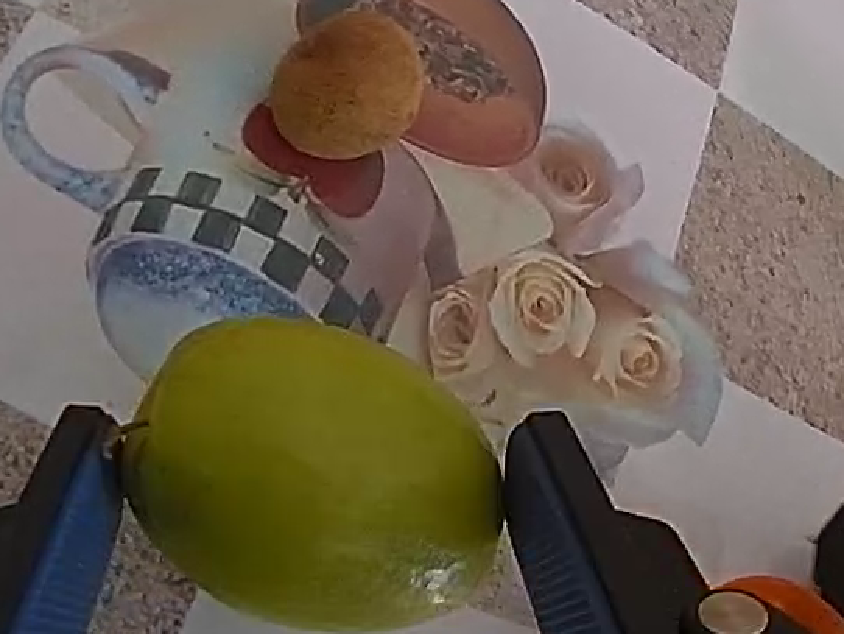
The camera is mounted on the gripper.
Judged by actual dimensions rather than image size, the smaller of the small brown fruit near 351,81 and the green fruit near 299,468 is the small brown fruit.
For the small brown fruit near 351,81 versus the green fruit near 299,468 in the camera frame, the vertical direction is up.
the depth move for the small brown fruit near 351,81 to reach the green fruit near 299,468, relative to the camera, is closer
